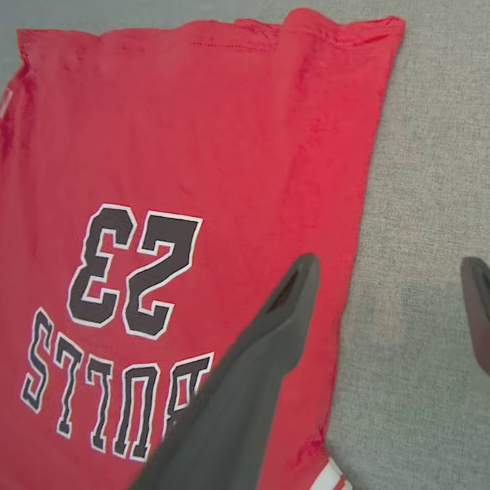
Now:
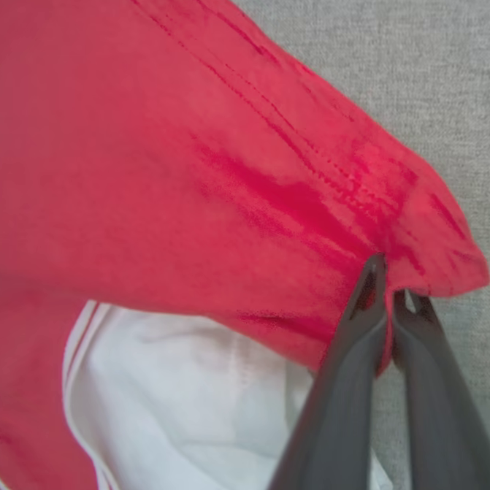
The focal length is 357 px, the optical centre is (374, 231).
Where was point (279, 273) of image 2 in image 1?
out of view
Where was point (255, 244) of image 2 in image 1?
out of view
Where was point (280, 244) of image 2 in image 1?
out of view
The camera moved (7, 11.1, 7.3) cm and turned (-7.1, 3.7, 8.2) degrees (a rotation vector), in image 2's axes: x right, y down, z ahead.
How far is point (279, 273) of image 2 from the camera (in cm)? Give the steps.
In image 1: out of view, so can't triangulate
Estimated depth ≈ 11.9 cm
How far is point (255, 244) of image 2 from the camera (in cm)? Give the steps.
In image 1: out of view, so can't triangulate
Estimated depth ≈ 12.3 cm
